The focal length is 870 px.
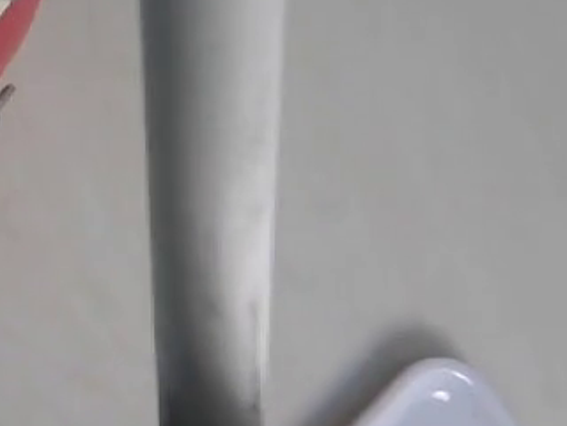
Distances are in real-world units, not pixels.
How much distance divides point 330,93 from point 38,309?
0.163 metres

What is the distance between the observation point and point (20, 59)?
0.329 m

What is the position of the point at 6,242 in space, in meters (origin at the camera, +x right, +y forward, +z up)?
(-0.102, 0.315, -0.011)

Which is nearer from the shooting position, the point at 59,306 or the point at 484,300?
the point at 59,306

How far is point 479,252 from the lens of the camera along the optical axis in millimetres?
421

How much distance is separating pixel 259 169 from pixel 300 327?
28.4 cm

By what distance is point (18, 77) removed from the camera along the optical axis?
0.328 metres

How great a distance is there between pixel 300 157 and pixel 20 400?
0.515 feet

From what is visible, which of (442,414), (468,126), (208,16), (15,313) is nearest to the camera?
(208,16)

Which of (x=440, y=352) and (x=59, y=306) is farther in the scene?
(x=440, y=352)

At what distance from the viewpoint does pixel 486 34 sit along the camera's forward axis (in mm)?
445

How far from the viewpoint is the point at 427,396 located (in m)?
0.383

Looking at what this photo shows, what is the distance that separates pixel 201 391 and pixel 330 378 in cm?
27.7

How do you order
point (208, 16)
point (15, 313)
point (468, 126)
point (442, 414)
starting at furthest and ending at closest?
point (468, 126) > point (442, 414) > point (15, 313) > point (208, 16)

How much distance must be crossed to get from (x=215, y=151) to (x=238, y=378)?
3.0 cm

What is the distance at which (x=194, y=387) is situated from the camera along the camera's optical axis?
0.100 meters

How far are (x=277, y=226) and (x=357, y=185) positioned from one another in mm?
45

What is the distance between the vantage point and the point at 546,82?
459 mm

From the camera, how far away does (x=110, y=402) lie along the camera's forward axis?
1.065 feet

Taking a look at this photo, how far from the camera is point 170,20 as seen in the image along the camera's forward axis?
8.1 centimetres

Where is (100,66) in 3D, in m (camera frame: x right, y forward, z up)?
(-0.073, 0.344, 0.058)

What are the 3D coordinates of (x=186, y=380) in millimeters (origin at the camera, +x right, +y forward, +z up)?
(-11, 100, -20)

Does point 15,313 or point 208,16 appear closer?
point 208,16
